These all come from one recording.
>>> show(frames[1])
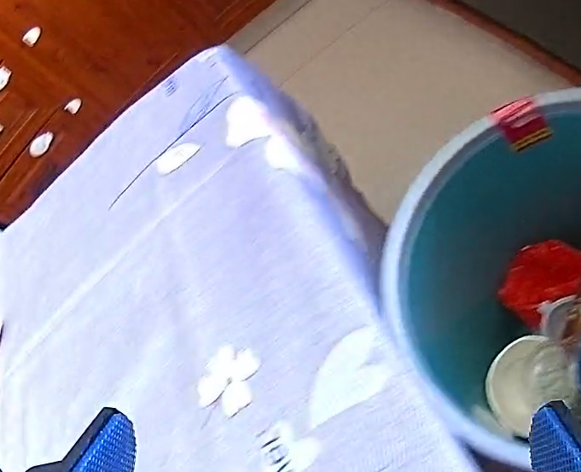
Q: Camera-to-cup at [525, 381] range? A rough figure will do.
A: 336mm.
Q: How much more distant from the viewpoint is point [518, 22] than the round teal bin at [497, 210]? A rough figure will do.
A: 383mm.
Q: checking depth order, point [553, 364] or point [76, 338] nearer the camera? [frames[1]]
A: Point [553, 364].
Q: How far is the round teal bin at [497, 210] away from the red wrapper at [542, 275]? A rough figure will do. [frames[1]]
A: 84mm.
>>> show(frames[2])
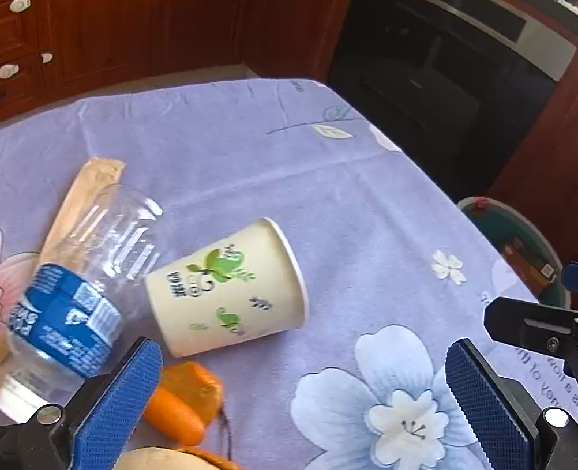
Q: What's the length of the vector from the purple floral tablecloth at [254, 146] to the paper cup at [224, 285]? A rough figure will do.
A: 211mm.
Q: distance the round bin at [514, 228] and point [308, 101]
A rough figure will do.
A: 376mm.
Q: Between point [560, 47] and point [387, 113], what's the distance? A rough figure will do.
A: 505mm.
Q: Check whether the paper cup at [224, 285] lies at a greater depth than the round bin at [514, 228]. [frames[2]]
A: Nope.
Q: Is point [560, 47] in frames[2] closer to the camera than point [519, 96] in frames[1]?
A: Yep.
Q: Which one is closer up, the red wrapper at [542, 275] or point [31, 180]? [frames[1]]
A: The red wrapper at [542, 275].
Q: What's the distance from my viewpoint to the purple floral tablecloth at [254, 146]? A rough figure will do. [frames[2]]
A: 358mm.
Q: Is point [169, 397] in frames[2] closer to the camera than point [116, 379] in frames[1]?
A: Yep.
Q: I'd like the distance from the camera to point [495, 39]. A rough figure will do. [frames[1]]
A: 918mm.
